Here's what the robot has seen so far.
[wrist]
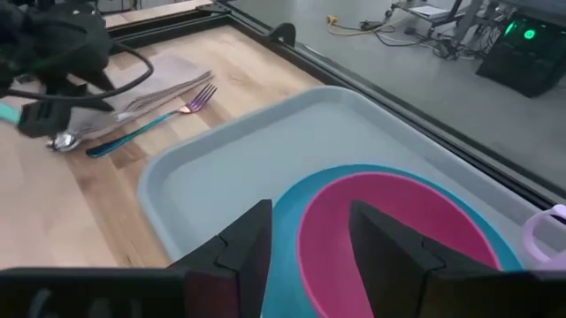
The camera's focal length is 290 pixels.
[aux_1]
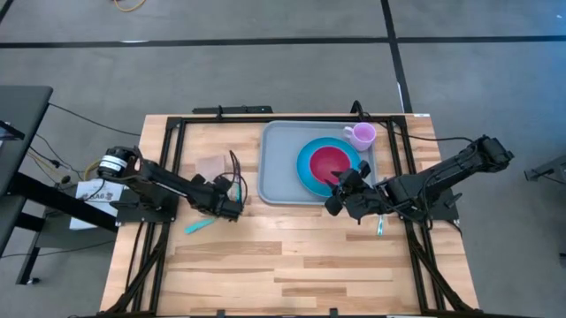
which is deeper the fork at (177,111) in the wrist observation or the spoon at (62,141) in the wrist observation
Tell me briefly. Farther: the fork
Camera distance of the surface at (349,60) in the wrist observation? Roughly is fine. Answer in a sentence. Its depth is about 95 inches.
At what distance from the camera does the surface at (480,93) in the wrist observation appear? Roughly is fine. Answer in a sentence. Its depth is about 87 inches.
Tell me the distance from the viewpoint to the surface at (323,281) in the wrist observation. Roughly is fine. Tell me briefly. Roughly 9 inches.
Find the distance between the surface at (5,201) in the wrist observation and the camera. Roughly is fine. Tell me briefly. Around 12 inches.
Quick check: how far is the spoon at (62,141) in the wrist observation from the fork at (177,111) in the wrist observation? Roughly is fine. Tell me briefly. roughly 6 inches
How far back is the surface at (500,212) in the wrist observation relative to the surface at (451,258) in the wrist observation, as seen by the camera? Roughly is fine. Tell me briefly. About 11 inches further away.
